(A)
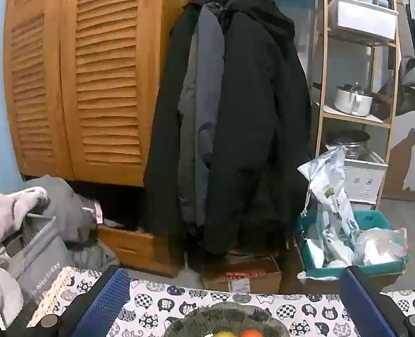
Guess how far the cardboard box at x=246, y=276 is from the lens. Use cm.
85.7 centimetres.
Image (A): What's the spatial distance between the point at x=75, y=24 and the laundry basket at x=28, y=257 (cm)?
71.5 centimetres.
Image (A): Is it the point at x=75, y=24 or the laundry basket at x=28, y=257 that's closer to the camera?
The laundry basket at x=28, y=257.
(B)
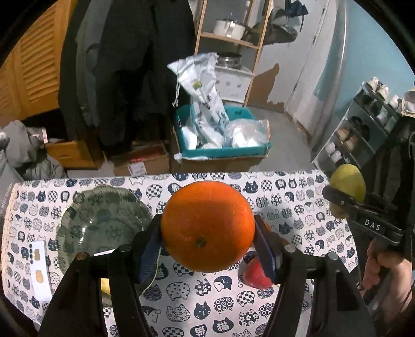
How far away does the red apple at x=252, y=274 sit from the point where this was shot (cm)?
24.2 centimetres.
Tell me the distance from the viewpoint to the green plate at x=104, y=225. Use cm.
29.4 centimetres.
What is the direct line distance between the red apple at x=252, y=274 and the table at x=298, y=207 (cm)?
28.1 centimetres.
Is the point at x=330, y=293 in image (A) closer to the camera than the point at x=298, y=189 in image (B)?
No.
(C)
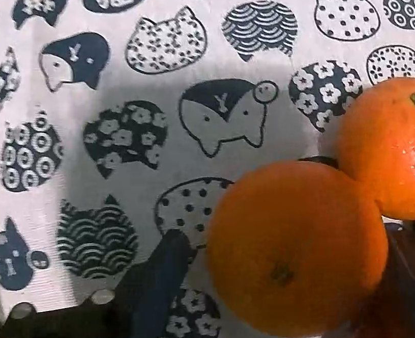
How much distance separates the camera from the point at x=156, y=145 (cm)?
14.4 centimetres.
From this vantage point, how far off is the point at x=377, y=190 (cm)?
10.3 centimetres.
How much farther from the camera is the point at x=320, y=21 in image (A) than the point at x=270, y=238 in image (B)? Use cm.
77.5 centimetres.
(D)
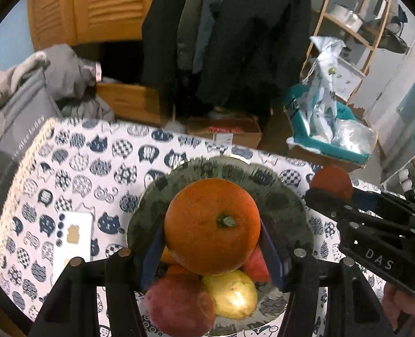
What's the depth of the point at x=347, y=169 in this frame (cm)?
51.0 centimetres.
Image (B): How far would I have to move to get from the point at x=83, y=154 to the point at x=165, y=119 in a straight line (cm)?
50.1 centimetres.
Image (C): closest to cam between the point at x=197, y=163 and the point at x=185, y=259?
The point at x=185, y=259.
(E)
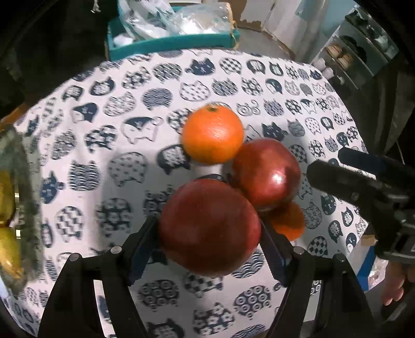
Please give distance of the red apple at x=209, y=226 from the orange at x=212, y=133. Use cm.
8.2 centimetres.
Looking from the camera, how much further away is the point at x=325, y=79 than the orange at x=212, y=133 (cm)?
13.8 centimetres.
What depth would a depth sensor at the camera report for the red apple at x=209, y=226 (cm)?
8.2 centimetres.
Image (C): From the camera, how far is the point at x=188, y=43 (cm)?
15.0 centimetres.
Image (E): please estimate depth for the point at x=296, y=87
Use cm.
25.8 centimetres.
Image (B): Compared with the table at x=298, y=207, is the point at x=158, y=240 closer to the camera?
Yes.
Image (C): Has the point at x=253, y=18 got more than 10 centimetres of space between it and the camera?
Yes.
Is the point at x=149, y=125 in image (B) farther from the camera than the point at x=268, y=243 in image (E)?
Yes.
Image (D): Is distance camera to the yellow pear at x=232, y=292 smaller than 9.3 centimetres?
No.
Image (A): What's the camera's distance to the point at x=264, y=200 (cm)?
76.2 centimetres.
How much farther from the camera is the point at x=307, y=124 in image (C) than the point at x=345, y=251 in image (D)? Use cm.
7.4 centimetres.
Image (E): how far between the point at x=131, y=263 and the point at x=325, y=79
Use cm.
50.6 centimetres.
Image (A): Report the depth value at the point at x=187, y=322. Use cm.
44.6 centimetres.
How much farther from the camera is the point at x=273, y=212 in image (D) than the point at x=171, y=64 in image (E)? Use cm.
8.0 centimetres.
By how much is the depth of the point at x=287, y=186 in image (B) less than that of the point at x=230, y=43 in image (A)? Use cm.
16.4 centimetres.
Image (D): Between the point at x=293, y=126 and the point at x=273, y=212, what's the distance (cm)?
32.6 centimetres.
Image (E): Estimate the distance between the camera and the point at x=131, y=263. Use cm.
6.3 centimetres.
